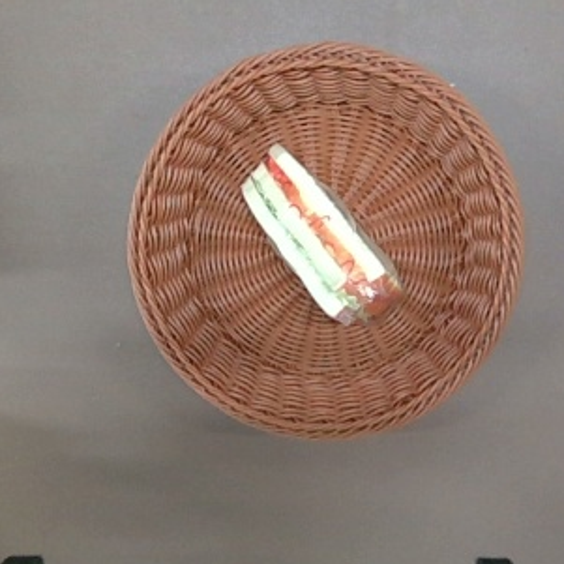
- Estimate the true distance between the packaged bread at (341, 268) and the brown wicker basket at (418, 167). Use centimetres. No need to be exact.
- roughly 14 cm
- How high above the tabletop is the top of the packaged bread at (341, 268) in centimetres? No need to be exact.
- roughly 13 cm
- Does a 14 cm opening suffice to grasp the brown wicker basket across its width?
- no
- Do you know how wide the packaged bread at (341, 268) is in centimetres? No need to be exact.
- roughly 5 cm
